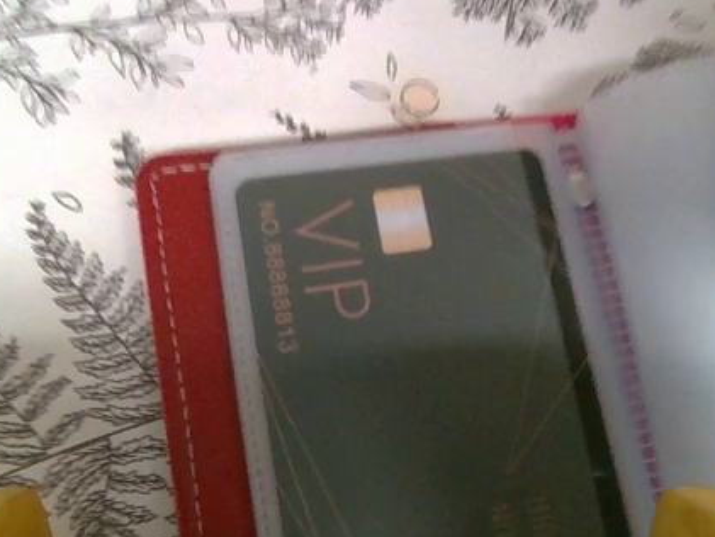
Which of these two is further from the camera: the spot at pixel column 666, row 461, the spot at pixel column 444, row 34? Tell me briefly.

Farther: the spot at pixel column 444, row 34

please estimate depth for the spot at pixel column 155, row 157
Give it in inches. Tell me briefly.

Maybe 4.7 in.

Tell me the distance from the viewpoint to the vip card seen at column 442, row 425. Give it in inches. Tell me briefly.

About 4.1 in from the camera.

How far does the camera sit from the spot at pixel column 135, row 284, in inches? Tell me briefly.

4.5 in or so.

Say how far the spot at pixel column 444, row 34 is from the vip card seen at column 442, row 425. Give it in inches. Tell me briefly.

Approximately 3.1 in.

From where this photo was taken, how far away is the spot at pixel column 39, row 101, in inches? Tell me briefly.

The camera is 4.8 in from the spot at pixel column 39, row 101.

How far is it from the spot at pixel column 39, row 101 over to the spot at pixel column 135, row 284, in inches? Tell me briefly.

Best guess: 1.6 in.

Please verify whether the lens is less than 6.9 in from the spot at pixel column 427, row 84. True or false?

true

